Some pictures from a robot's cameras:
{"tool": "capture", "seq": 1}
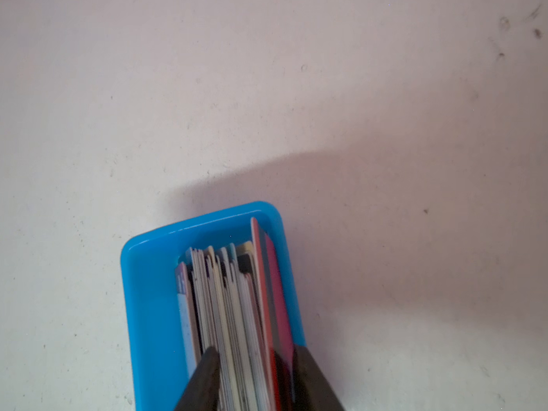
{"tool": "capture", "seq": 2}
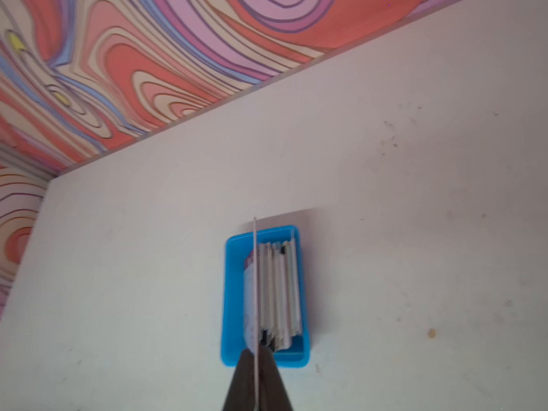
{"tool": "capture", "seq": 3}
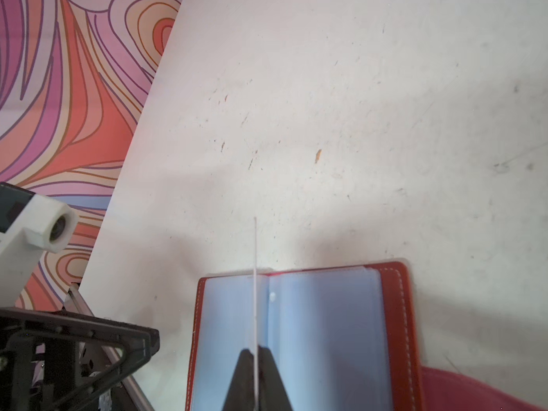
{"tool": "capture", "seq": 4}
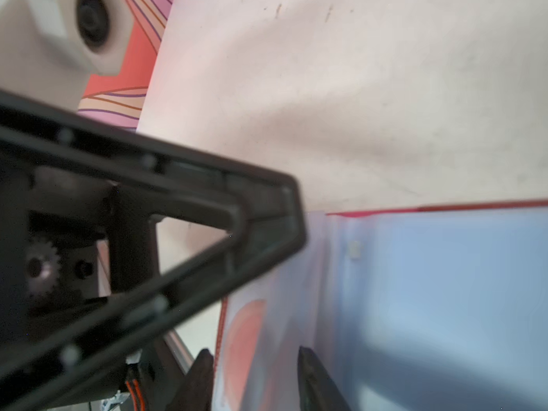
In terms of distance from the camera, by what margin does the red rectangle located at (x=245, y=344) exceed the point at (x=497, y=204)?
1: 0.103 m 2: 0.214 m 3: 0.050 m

3: 0.050 m

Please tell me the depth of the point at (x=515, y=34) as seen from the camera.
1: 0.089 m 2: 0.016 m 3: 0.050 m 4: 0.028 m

1: 0.089 m

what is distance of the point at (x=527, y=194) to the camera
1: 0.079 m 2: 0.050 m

1: 0.079 m

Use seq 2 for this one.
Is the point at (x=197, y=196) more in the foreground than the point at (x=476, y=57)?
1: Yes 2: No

2: No

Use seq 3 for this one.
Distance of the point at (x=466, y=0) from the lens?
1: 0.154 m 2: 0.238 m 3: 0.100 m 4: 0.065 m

1: 0.154 m

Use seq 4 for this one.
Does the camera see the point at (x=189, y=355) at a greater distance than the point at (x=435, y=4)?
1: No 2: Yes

2: Yes

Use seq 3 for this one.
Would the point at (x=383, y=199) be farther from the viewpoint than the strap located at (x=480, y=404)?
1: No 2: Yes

2: Yes

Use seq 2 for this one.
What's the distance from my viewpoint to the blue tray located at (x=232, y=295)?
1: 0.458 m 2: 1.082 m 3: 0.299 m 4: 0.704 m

3: 0.299 m

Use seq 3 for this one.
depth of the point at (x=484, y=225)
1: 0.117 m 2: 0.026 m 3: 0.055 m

1: 0.117 m

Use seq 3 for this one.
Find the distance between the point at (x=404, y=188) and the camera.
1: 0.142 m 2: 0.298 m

1: 0.142 m

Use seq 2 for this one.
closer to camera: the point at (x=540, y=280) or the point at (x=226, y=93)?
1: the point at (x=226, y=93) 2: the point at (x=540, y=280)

2: the point at (x=540, y=280)

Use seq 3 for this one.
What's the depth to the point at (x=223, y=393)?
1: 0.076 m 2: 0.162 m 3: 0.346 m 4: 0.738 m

2: 0.162 m

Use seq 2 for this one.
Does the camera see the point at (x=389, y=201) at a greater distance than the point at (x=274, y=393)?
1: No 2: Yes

2: Yes

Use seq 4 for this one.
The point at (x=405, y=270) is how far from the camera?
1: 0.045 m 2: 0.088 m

2: 0.088 m

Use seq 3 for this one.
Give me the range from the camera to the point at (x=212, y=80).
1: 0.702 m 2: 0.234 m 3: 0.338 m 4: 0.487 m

3: 0.338 m

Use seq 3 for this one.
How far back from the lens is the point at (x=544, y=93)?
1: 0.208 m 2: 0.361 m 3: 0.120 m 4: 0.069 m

3: 0.120 m

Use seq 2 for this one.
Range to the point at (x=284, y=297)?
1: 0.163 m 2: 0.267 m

2: 0.267 m

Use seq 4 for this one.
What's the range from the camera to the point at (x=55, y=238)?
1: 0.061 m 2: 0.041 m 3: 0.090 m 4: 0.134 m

3: 0.090 m

